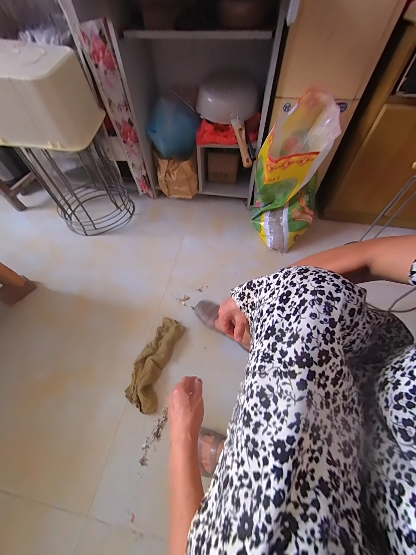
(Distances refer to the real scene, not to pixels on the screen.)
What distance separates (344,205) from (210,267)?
639 millimetres

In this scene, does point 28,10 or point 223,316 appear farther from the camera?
point 28,10

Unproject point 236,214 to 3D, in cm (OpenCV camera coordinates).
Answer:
(14.8, -32.7, 103.2)

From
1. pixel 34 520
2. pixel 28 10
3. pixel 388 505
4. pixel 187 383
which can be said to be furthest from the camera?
pixel 28 10

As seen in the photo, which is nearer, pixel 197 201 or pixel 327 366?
pixel 327 366

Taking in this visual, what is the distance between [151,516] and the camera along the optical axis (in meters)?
0.457

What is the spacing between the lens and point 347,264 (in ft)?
1.074

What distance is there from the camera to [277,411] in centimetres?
18.0

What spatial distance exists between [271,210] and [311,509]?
87.5 centimetres

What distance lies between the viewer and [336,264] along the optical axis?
0.338 m

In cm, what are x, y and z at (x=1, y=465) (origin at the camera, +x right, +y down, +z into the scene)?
(-56.1, 50.8, 54.1)

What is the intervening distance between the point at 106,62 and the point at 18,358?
1087 mm

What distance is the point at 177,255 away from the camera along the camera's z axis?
91.2cm

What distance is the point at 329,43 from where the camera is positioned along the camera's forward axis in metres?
0.650

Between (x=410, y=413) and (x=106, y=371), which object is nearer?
(x=410, y=413)

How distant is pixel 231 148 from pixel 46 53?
2.109 ft

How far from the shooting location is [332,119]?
0.633 m

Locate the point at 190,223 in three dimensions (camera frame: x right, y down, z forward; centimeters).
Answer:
(-8.9, -26.7, 99.2)

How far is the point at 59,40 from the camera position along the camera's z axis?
64.7cm

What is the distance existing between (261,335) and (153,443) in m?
0.517

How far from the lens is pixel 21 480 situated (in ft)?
1.688

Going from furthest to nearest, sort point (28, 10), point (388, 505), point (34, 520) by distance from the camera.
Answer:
1. point (28, 10)
2. point (34, 520)
3. point (388, 505)

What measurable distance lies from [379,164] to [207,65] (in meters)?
0.704
